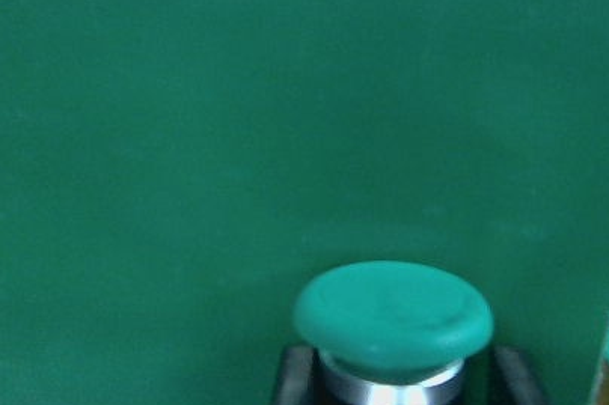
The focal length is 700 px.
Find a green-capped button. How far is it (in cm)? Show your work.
Pixel: (395, 321)
Endpoints: (294, 321), (492, 321)
Size in the image = 492 − 294 = 198 px
Real size ≈ 4.0 cm
Depth = focal length × real size / size in the image = 700 × 4.0 / 198 = 14.1 cm
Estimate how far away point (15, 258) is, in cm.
14.6
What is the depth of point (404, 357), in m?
0.132
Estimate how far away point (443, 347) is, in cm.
13.4
